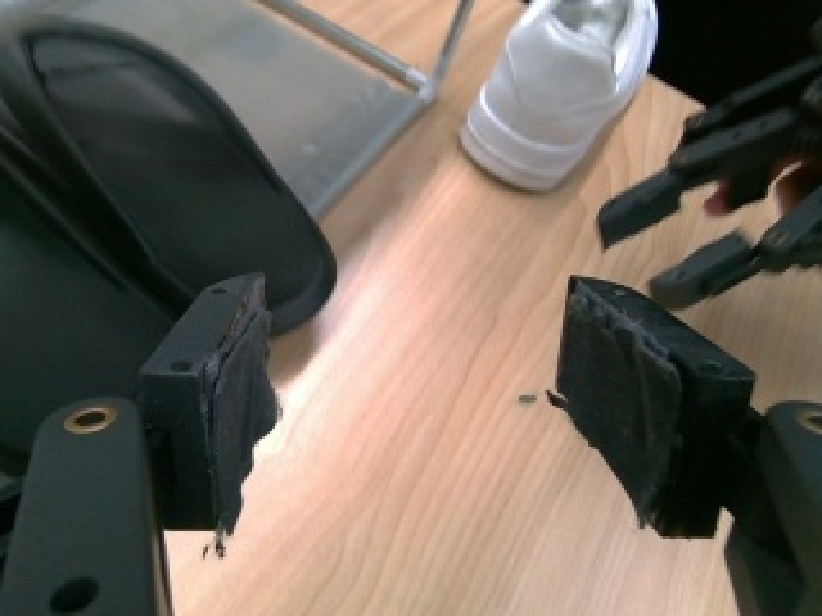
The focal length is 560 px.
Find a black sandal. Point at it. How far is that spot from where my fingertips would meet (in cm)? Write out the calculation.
Where the fingertips would meet: at (409, 317), depth: about 11.2 cm
Black sandal: at (86, 98), depth: about 30.4 cm
Ahead = object depth - fingertip depth = 30.4 - 11.2 = 19.2 cm
Right of the fingertips: about -16.0 cm
Down from the fingertips: about -11.7 cm
Total distance = sqrt(ahead^2 + right^2 + down^2) = sqrt(19.2^2 + (-16.0)^2 + (-11.7)^2) = 27.6 cm
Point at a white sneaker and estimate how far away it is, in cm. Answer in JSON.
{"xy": [568, 70], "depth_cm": 31.9}
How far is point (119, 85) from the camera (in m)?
0.313
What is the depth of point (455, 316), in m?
0.324
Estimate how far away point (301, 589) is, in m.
0.237
